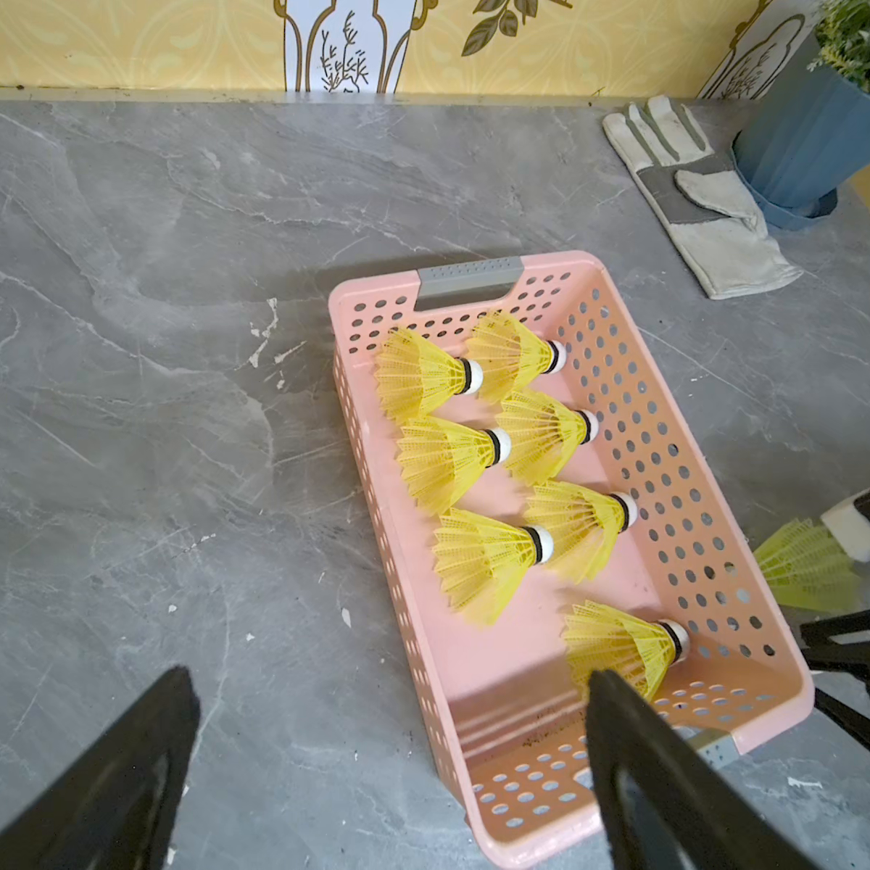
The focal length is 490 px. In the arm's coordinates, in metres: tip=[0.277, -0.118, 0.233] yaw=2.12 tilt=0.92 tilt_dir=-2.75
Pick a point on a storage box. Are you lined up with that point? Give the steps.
Storage box: at (661, 467)
Spot straight below the gripper: (309, 673)
Gap right in the image ≈ 0.231 m
Gap up in the image ≈ 0.118 m
Image right, in the arm's axes = (cos(yaw), sin(yaw)) = (cos(2.12), sin(2.12)) = (-0.522, 0.853)
Image up, in the arm's axes = (-sin(yaw), cos(yaw)) = (-0.853, -0.522)
Move = gap right × image right + gap up × image up = 0.231 × (-0.522, 0.853) + 0.118 × (-0.853, -0.522) = (-0.221, 0.135) m
Goal = tip + move = (0.277, -0.118) + (-0.221, 0.135) = (0.056, 0.017) m
Length of the move = √((-0.221)² + 0.135²) = 0.259 m
Lined up (within 0.02 m)? 0.259 ≥ 0.02, so no
